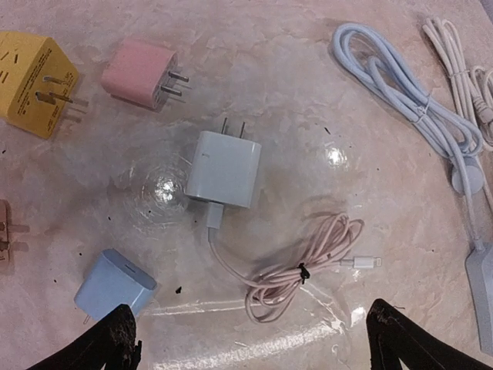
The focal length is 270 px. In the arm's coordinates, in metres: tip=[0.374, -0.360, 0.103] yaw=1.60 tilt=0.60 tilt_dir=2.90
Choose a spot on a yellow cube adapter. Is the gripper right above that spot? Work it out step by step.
Yellow cube adapter: at (38, 76)
Going straight down, the gripper lands at: (226, 273)
Gap right in the image ≈ -0.129 m
Gap up in the image ≈ 0.129 m
Image right, in the arm's axes = (cos(yaw), sin(yaw)) = (cos(1.60), sin(1.60)) = (-0.029, 1.000)
Image up, in the arm's axes = (-sin(yaw), cos(yaw)) = (-1.000, -0.029)
Move = gap right × image right + gap up × image up = -0.129 × (-0.029, 1.000) + 0.129 × (-1.000, -0.029) = (-0.125, -0.133) m
Target = tip + move = (0.374, -0.360) + (-0.125, -0.133) = (0.249, -0.493) m
Distance to move = √((-0.125)² + (-0.133)²) = 0.183 m
Lined up (within 0.02 m)? 0.183 ≥ 0.02, so no
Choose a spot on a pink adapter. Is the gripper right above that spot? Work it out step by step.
Pink adapter: at (137, 75)
Going straight down, the gripper lands at: (226, 273)
Gap right in the image ≈ -0.062 m
Gap up in the image ≈ 0.134 m
Image right, in the arm's axes = (cos(yaw), sin(yaw)) = (cos(1.60), sin(1.60)) = (-0.029, 1.000)
Image up, in the arm's axes = (-sin(yaw), cos(yaw)) = (-1.000, -0.029)
Move = gap right × image right + gap up × image up = -0.062 × (-0.029, 1.000) + 0.134 × (-1.000, -0.029) = (-0.132, -0.066) m
Target = tip + move = (0.374, -0.360) + (-0.132, -0.066) = (0.242, -0.426) m
Distance to move = √((-0.132)² + (-0.066)²) = 0.148 m
Lined up (within 0.02 m)? 0.148 ≥ 0.02, so no
